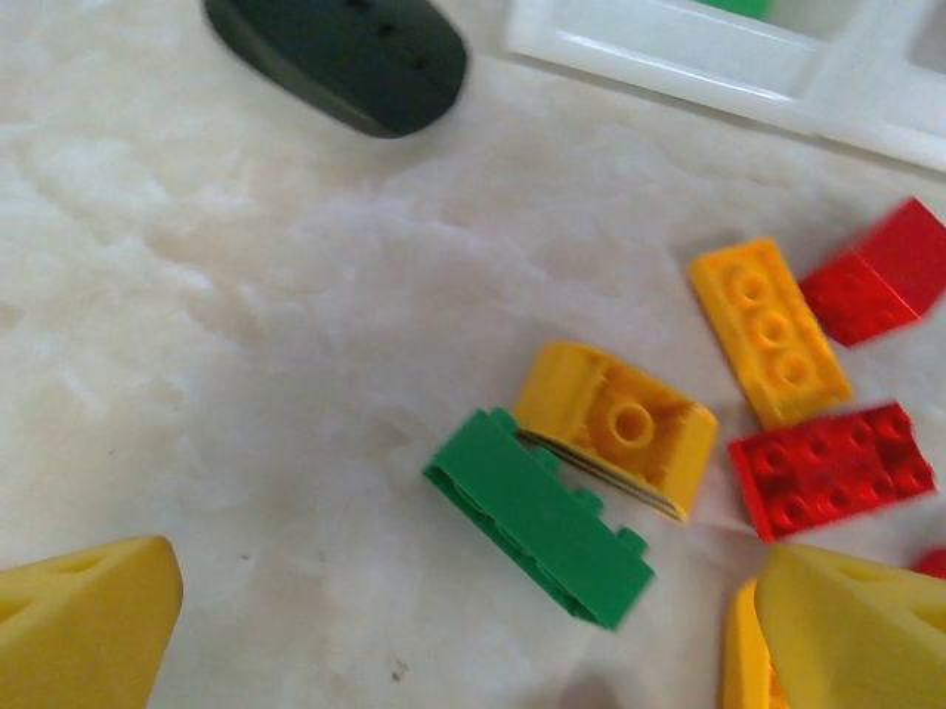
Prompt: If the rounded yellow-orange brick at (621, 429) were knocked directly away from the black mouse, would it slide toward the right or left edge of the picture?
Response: right

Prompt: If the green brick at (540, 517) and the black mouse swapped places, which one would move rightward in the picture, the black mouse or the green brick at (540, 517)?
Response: the black mouse

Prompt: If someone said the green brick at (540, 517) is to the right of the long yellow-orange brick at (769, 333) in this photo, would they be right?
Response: no

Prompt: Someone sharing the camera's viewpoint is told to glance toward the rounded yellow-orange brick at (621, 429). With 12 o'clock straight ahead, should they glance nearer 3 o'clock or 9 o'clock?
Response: 3 o'clock

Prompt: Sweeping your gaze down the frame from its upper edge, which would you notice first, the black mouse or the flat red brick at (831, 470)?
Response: the black mouse

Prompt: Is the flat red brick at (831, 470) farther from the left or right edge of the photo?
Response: left

